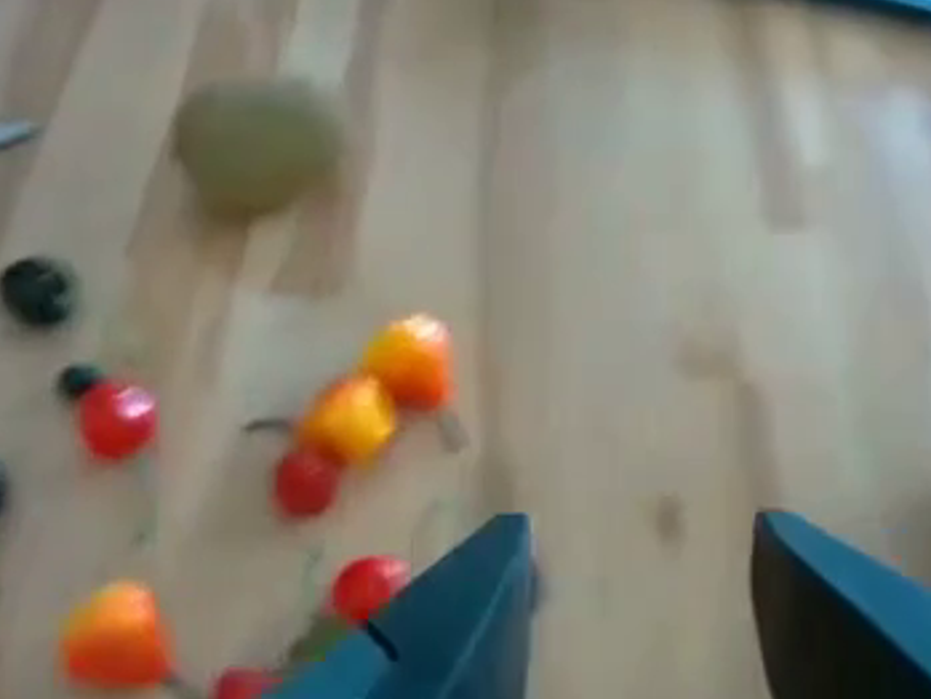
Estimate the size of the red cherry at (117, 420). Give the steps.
True size ≈ 2.5 cm
Endpoints: (117, 382), (117, 460)
Size in pixels = 460 - 382 = 78 px
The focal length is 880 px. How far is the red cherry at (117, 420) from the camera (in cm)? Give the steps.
Depth = focal length * true size / size in pixels = 880 * 2.5 / 78 = 28.2 cm
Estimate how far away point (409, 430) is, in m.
0.33
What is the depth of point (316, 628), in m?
0.28
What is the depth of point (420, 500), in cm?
31.4
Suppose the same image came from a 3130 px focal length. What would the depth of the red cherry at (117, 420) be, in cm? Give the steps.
Depth = focal length * true size / size in pixels = 3130 * 2.5 / 78 = 100.3 cm
